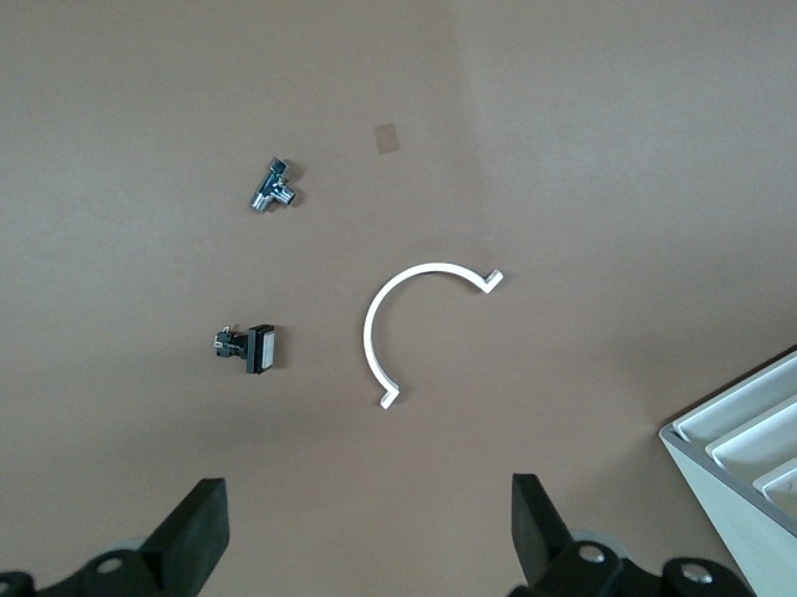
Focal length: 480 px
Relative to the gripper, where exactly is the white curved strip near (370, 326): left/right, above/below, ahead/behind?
Left 26mm / up 5mm / forward 371mm

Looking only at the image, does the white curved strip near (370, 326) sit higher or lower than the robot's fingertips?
Higher

